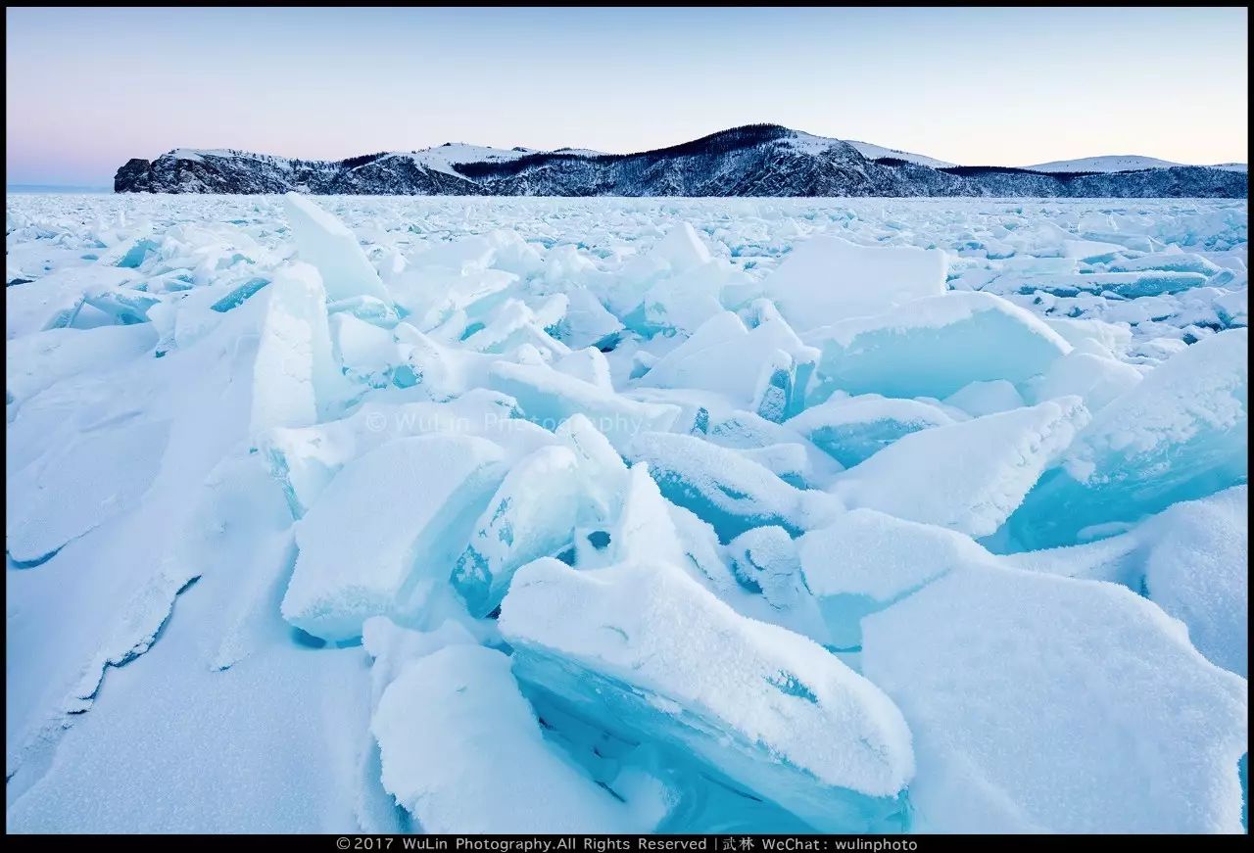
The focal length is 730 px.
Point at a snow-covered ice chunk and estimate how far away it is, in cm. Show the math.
Position in the image: (711, 687)
Edge pixels: (511, 590), (907, 781)
Apparent span = sqrt((907 - 511)**2 + (781 - 590)**2) = 440 px
True span ~ 90.0 cm
Distance = focal length * true span / apparent span = 730 * 90.0 / 440 = 149.3 cm
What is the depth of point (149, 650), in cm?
159.7
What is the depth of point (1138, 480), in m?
1.64
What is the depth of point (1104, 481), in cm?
164.6
